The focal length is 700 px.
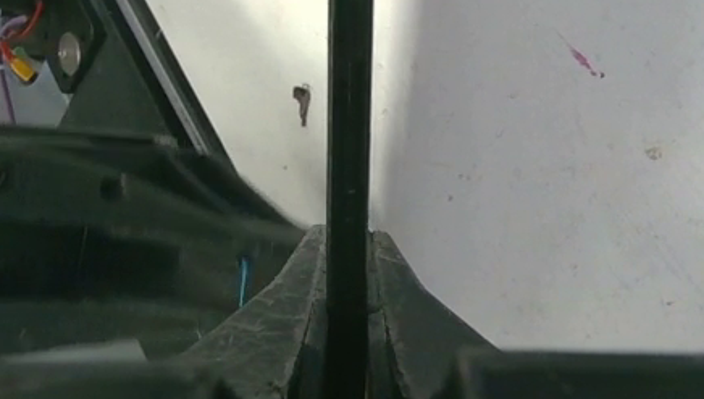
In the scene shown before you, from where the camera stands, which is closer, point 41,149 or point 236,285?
point 41,149

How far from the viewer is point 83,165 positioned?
0.723ft

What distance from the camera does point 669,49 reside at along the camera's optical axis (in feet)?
0.769

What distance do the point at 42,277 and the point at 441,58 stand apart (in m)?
0.176

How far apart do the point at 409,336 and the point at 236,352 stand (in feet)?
0.070

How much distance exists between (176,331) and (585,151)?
0.524ft

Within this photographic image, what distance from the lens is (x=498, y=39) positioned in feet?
0.910

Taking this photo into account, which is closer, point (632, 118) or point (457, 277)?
point (632, 118)

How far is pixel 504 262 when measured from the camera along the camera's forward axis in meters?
0.291

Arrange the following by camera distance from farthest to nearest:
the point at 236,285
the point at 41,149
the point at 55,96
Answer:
the point at 55,96 → the point at 236,285 → the point at 41,149

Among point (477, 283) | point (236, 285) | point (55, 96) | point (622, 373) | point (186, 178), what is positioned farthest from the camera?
point (55, 96)

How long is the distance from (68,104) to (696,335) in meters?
0.452

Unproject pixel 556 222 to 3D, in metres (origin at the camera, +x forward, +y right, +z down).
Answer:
(0.273, 0.080, 0.009)

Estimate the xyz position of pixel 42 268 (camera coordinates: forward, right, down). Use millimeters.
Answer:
(232, -101, 23)

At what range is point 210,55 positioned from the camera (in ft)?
1.327

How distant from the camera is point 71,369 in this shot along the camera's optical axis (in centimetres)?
3.4

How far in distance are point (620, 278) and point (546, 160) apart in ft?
0.170

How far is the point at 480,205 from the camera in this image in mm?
295

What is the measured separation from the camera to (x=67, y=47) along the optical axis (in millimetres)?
500

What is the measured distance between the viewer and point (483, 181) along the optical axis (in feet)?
0.960

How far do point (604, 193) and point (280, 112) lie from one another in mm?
179

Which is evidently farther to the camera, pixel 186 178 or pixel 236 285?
pixel 186 178

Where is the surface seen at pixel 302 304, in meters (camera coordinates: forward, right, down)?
(0.102, -0.007, 0.015)
